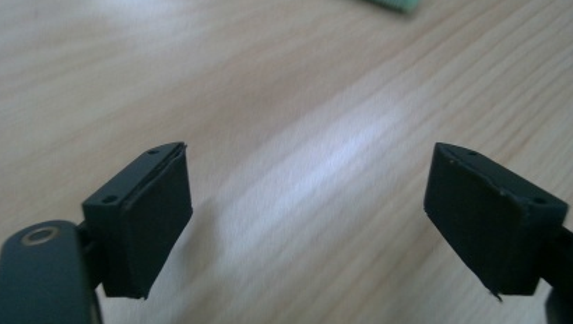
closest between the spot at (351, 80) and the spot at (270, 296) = the spot at (270, 296)
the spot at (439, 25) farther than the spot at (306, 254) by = 5.9cm
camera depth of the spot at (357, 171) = 12.8cm
